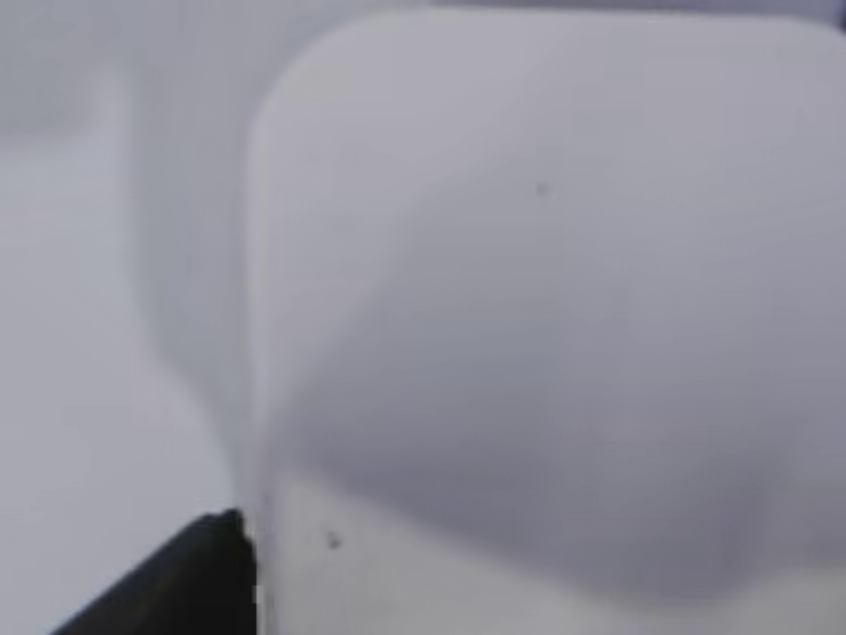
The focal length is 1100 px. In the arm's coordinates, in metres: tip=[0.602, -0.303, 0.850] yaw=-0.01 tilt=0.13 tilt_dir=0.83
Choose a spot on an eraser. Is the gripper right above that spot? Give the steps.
Eraser: pixel (586, 365)
Going straight down, the gripper lands at: (557, 578)
Offset right in the image: about 0.001 m
Offset up in the image: about 0.029 m
Image right, in the arm's axes = (cos(yaw), sin(yaw)) = (cos(-0.01), sin(-0.01)) = (1.000, -0.010)
Image up, in the arm's axes = (-sin(yaw), cos(yaw)) = (0.010, 1.000)
Move = offset right * image right + offset up * image up = 0.001 * (1.000, -0.010) + 0.029 * (0.010, 1.000) = (0.001, 0.029) m
New position = tip + move = (0.602, -0.303) + (0.001, 0.029) = (0.603, -0.274) m
Distance to move = sqrt(0.001^2 + 0.029^2) = 0.029 m
Lined up (within 0.02 m)? 0.029 >= 0.02, so no
